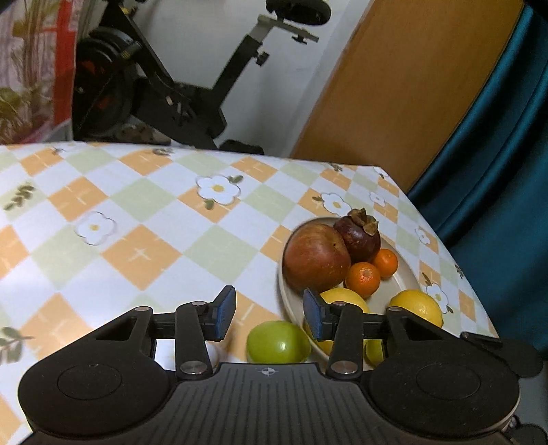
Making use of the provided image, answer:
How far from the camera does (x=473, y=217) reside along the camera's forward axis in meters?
0.457

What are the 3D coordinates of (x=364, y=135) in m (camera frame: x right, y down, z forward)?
(0.214, -0.212, 0.511)

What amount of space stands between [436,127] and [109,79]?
3.448ft

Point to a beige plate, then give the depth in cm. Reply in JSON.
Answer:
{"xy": [283, 291], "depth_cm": 20.9}

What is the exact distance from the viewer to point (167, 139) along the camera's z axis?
42.31 inches

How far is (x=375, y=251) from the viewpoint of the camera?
0.264 meters

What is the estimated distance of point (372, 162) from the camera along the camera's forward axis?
0.554 m

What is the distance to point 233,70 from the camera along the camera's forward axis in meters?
0.703

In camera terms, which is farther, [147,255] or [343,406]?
[147,255]

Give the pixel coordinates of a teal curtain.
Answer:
[497,154]

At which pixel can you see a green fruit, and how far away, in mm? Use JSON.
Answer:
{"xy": [277, 342], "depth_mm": 162}

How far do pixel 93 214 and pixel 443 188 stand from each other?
2.355 ft

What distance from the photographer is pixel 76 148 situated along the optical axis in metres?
0.261

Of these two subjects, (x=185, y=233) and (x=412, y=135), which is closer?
(x=185, y=233)

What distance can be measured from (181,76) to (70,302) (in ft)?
3.678

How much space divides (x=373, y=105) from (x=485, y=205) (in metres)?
0.343

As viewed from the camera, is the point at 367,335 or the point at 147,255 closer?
the point at 367,335

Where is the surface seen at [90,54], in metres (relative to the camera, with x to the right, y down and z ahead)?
(-0.668, -0.666, 0.610)

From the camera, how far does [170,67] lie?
3.016 feet

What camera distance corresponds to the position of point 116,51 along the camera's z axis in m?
0.615
